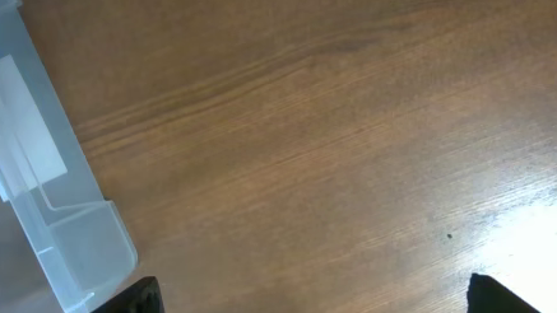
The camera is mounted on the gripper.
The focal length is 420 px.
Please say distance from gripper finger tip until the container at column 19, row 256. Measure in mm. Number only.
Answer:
423
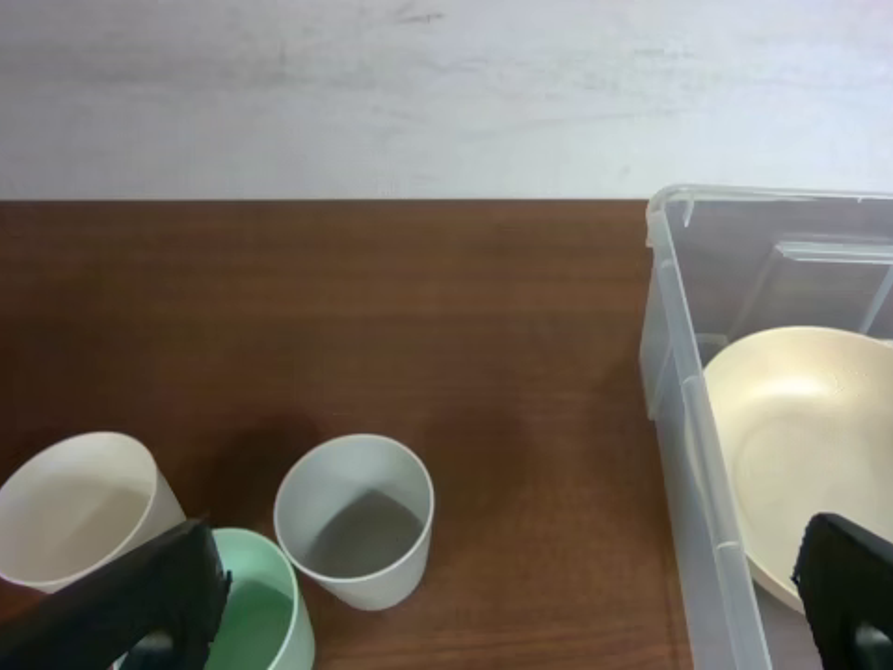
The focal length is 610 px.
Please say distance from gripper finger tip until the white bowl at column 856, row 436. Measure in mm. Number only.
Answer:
376
